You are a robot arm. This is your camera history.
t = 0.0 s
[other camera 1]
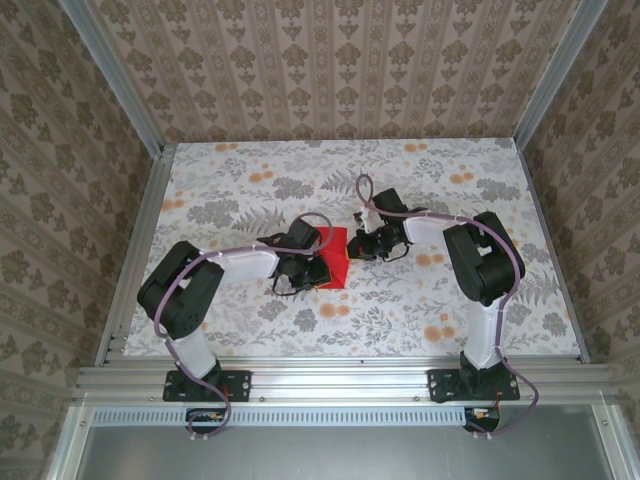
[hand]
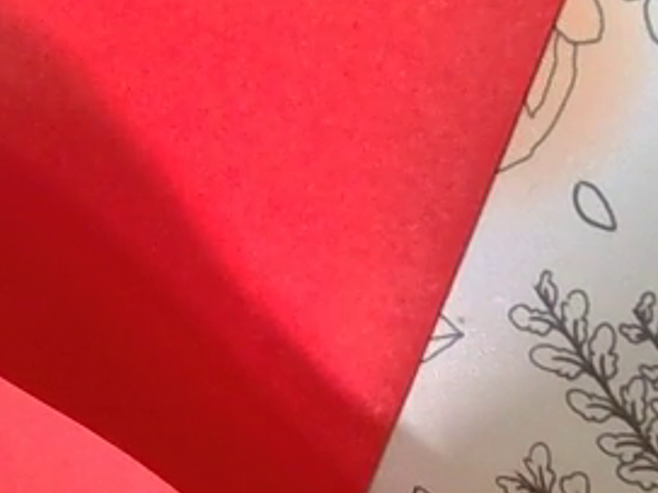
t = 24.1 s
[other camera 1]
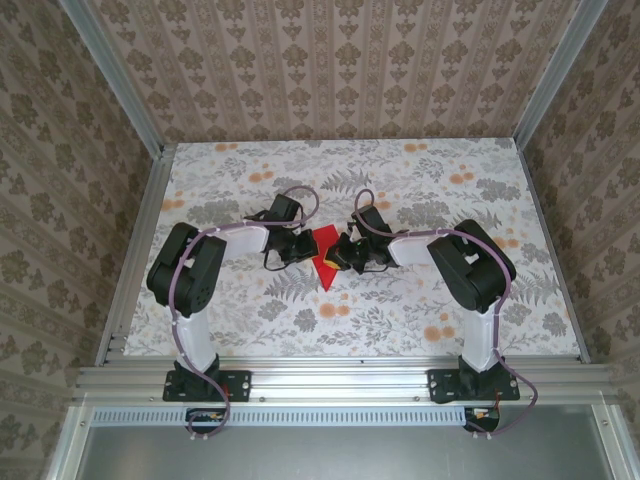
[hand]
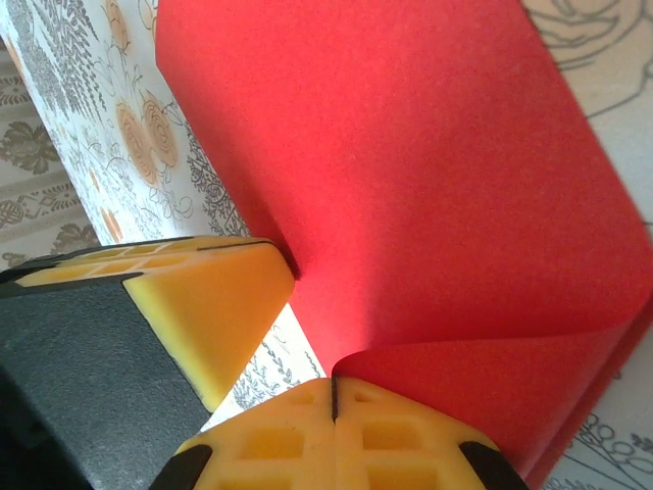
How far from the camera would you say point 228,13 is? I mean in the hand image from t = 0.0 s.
~9.9 centimeters
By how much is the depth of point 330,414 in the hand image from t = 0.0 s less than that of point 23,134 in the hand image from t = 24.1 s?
40.7 centimeters
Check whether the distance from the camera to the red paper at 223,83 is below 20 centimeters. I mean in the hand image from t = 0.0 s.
Yes
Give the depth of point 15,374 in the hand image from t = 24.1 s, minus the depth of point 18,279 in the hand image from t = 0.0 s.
-4.1 centimeters
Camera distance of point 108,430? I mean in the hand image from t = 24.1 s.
~8.7 centimeters
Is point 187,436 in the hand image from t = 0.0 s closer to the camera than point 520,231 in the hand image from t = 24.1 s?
No
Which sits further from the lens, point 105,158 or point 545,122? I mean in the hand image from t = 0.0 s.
Point 105,158
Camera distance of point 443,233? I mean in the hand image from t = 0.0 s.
~9.0 centimeters
